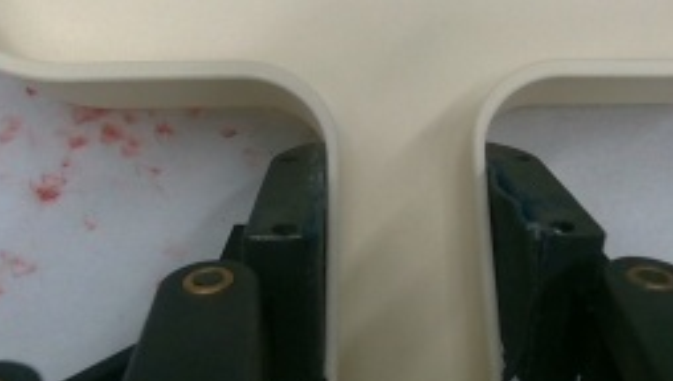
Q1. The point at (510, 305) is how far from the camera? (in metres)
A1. That's 0.078m.

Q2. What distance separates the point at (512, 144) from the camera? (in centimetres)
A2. About 10.6cm from the camera.

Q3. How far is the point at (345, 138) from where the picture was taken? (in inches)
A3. The camera is 4.1in from the point at (345, 138).

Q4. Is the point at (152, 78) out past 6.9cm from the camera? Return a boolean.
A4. True

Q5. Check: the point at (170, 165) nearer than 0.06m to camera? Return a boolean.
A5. False

